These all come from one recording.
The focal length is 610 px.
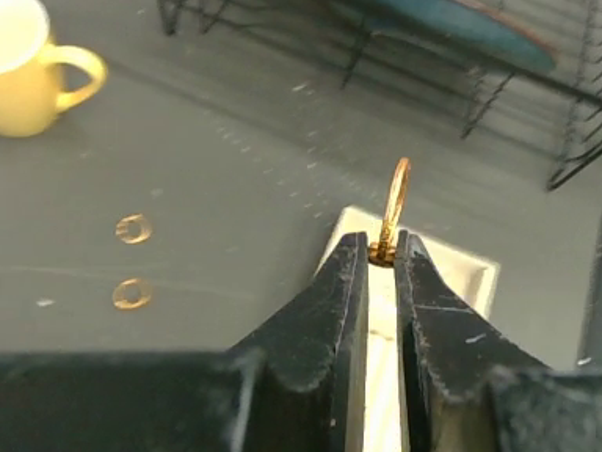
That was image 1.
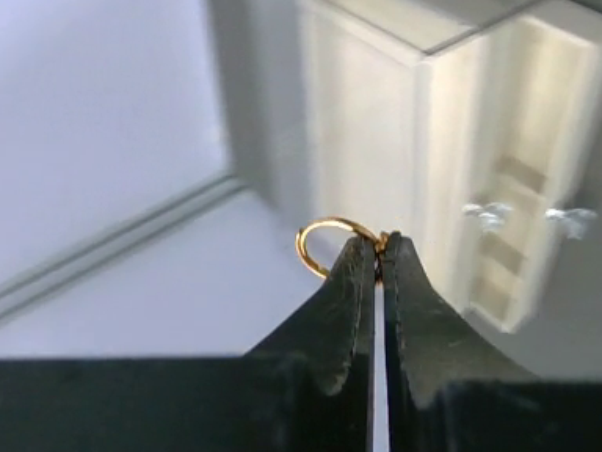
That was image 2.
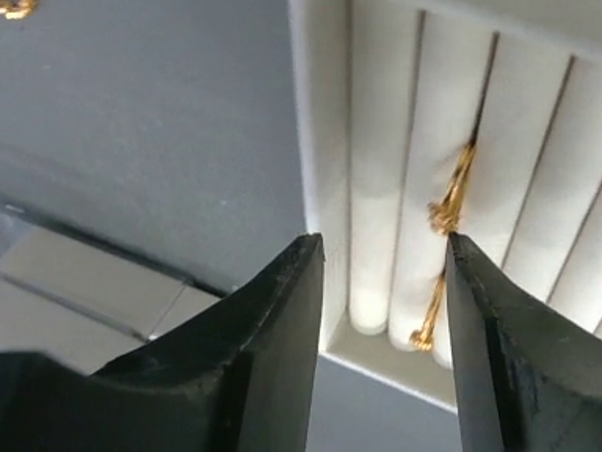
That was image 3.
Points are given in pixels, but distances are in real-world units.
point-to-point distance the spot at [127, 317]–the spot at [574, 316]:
8 inches.
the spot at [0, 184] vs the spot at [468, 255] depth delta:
8 inches.
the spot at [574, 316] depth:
6 inches.
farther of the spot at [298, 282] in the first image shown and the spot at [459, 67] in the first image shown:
The spot at [459, 67] in the first image shown.
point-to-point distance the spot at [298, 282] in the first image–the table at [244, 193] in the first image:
3 inches.
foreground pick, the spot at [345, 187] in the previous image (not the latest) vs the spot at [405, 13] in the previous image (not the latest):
The spot at [405, 13] in the previous image (not the latest).
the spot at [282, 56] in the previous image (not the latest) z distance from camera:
15 inches.
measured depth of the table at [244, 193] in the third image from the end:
20 inches.
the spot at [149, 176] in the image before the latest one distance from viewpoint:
30 inches.
